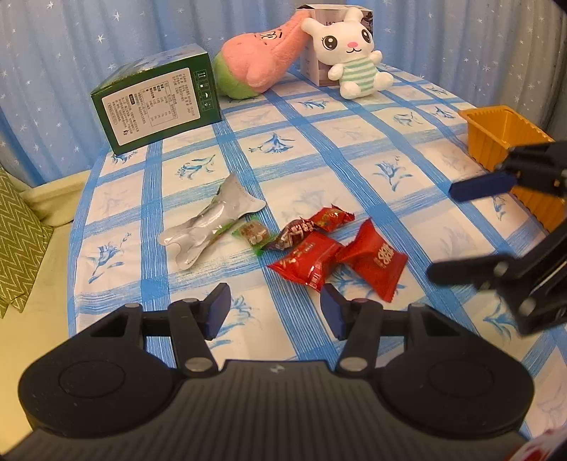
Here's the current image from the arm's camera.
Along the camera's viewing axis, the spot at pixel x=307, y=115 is 0.41 m out.
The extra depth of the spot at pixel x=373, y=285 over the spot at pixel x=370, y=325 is 0.12 m.
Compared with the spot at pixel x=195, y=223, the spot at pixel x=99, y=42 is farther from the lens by 0.26 m.
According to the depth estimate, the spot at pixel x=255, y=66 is 0.41 m from the camera.
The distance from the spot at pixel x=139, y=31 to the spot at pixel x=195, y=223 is 0.66 m.
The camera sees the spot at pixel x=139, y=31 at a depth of 0.51 m.
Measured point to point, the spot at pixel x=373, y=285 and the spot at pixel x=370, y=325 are 0.13 m apart.
